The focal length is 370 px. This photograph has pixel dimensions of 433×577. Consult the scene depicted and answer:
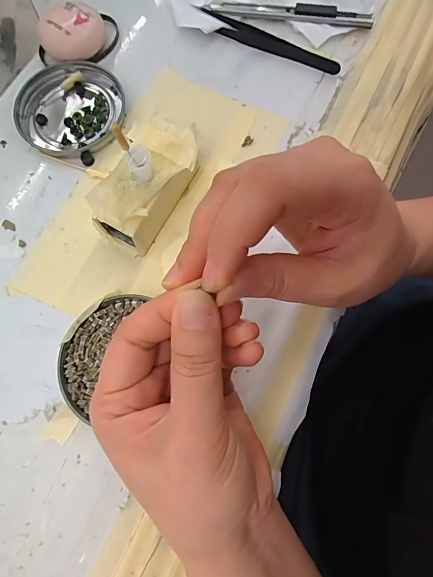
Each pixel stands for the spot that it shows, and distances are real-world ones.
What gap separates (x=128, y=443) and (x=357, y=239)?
12.6 cm

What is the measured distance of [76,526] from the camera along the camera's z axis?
0.674 ft

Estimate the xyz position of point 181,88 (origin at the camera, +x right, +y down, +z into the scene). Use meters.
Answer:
(-0.027, -0.153, 0.281)

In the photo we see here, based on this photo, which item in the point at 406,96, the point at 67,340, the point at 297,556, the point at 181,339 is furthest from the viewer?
the point at 406,96

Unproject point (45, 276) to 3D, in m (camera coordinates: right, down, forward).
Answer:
(-0.114, -0.008, 0.244)

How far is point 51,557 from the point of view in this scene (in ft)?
0.661

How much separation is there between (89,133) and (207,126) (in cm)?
8.8

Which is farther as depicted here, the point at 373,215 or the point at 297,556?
the point at 297,556

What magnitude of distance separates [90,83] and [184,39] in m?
0.082

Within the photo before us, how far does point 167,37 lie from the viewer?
29.4 cm

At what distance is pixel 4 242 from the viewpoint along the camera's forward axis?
0.826 feet

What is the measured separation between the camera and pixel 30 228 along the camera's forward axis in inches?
10.03

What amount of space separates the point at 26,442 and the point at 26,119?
0.753 ft

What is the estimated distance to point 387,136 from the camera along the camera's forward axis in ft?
0.869

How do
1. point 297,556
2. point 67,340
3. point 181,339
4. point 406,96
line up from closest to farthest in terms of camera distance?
1. point 181,339
2. point 297,556
3. point 67,340
4. point 406,96

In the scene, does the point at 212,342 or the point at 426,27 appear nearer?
the point at 212,342

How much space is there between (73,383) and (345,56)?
12.06 inches

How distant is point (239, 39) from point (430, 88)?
0.150 m

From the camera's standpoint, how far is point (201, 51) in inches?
11.32

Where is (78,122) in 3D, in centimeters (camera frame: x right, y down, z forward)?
(-10.2, -12.3, 27.3)

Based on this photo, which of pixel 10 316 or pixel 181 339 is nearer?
pixel 181 339

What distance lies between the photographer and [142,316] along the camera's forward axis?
5.95 inches

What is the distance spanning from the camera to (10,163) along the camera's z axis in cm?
27.0
